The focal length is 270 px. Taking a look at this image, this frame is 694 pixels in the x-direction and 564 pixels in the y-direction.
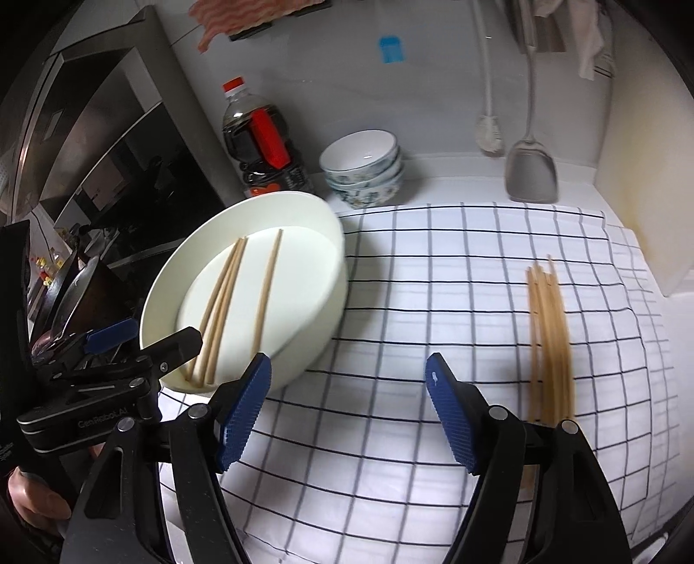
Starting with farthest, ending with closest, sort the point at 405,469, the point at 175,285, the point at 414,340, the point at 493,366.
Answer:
the point at 175,285
the point at 414,340
the point at 493,366
the point at 405,469

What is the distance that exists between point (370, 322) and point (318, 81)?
14.39 inches

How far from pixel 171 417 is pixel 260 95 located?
49.9 centimetres

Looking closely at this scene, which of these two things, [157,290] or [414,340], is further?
[157,290]

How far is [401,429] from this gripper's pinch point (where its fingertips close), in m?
0.127

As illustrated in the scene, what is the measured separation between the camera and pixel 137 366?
0.303 feet

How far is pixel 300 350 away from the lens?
0.719 feet

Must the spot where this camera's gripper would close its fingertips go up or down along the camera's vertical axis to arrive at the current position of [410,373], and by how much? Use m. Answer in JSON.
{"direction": "down", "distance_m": 0.038}

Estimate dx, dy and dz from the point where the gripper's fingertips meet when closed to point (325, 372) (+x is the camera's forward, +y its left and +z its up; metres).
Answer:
(0.135, 0.025, -0.041)

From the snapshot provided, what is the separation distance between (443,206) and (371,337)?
203 millimetres

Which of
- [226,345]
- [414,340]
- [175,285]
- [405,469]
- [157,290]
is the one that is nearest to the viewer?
[405,469]

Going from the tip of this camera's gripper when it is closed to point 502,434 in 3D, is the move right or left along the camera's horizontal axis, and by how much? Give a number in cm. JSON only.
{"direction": "right", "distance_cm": 4.4}

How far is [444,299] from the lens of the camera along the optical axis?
279 mm

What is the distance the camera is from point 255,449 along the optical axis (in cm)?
22.7

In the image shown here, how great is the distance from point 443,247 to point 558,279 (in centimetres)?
15.7

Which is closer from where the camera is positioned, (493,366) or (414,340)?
(493,366)

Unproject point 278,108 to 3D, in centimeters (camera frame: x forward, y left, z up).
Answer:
(35.2, 11.6, 31.2)

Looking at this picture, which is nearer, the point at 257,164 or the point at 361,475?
the point at 361,475

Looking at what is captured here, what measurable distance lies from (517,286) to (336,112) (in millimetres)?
366

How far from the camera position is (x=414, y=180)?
16.74 inches

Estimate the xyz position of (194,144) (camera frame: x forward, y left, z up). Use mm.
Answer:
(345, 261, 258)

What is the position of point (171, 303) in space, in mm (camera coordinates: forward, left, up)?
(338, 265, -12)

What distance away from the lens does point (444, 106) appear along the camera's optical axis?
1.038ft

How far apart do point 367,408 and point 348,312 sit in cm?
11.0

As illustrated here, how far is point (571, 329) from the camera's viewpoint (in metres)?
0.212

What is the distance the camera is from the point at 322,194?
455 mm

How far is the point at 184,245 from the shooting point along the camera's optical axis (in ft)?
1.151
